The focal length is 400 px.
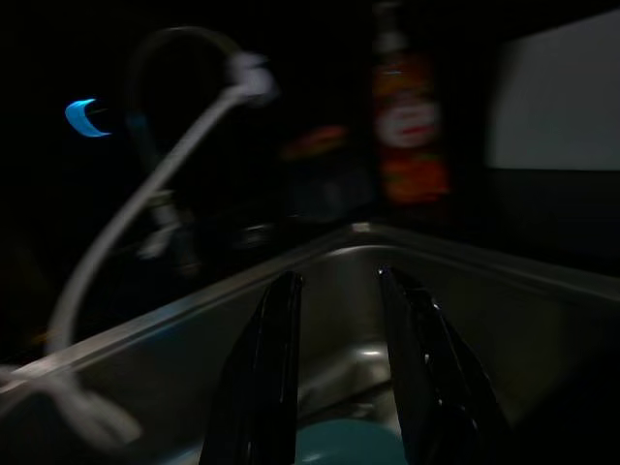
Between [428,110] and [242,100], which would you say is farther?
[428,110]

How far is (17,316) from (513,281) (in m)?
0.56

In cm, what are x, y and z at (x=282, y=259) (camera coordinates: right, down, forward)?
(-4.4, 4.3, 57.1)

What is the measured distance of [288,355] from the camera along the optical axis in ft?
0.24

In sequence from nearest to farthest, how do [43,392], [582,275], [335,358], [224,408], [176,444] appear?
[224,408] → [582,275] → [43,392] → [176,444] → [335,358]

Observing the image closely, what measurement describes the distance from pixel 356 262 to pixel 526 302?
24.8cm

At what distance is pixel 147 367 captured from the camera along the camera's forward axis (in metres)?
0.49

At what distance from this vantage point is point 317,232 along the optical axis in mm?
611

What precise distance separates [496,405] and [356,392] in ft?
1.76

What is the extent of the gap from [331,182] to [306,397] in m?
0.33

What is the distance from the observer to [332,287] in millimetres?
583

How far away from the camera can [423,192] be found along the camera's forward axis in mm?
573

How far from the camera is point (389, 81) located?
527mm

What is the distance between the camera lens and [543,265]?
373 mm

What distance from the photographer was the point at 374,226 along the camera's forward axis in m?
0.60

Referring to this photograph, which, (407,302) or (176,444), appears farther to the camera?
(176,444)

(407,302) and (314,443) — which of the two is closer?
(407,302)

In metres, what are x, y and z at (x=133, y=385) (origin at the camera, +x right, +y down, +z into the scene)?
(-0.222, 0.193, 0.482)

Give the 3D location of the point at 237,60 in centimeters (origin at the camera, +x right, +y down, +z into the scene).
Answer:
(-8.5, -19.1, 44.3)

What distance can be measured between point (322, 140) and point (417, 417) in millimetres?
521

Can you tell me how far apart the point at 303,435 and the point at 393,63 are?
1.597 ft

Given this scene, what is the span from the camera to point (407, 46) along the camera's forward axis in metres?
0.54

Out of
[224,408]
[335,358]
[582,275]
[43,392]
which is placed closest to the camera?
[224,408]
